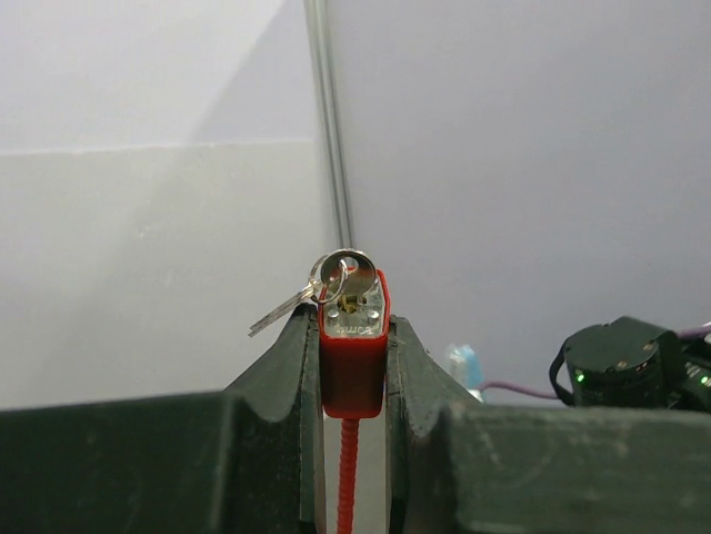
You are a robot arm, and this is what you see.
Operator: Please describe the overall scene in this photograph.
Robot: Two dark gripper jaws hold a red-cased lock with metal keys on a ring, and a red cord-like part hangs beneath it. Behind them are pale walls with a grey vertical strip running down from the top. A black device with small green lights and a purple cable are visible at the right.
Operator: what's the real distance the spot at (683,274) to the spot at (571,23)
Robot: 42 cm.
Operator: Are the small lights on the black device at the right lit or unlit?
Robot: Lit, glowing green
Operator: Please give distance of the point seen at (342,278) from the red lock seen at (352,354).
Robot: 2 cm.
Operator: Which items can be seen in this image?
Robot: A red lock with a red cord-like part, metal keys on a ring, dark gripper jaws, a black device with green lights, a purple cable, a pale blue and white object, and a grey strip on a pale wall are visible.
